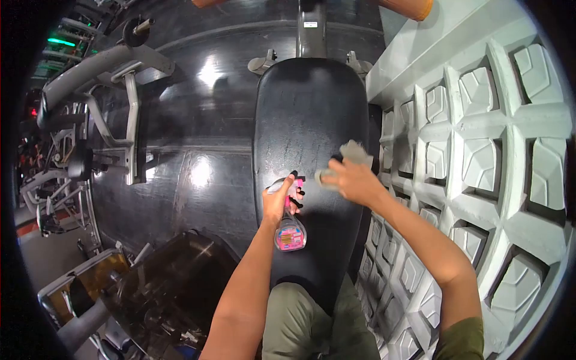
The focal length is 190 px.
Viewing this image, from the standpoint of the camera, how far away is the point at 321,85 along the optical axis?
42.4 cm

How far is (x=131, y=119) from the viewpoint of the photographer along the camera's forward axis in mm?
895

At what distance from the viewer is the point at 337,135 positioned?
17.33 inches

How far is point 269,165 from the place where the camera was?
18.40 inches

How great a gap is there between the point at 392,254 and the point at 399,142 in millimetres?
497

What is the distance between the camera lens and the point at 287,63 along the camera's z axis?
42.7 cm

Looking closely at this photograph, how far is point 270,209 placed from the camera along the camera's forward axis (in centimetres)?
40.5

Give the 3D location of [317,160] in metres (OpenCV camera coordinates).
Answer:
(0.052, -0.052, 0.456)

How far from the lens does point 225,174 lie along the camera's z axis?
1010mm

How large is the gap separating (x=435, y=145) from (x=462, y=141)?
5.16 inches

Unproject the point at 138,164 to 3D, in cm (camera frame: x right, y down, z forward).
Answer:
(-120.1, -12.8, 102.5)

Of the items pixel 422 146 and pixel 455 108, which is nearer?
pixel 455 108

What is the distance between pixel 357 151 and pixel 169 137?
116.8 centimetres

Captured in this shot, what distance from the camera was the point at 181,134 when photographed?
3.259ft

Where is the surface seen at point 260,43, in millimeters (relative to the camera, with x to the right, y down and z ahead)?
(-226, -868, 909)

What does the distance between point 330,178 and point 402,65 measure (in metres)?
0.491

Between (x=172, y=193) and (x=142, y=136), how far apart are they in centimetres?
51.7

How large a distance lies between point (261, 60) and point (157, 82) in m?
0.851

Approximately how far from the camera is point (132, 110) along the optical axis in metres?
0.883
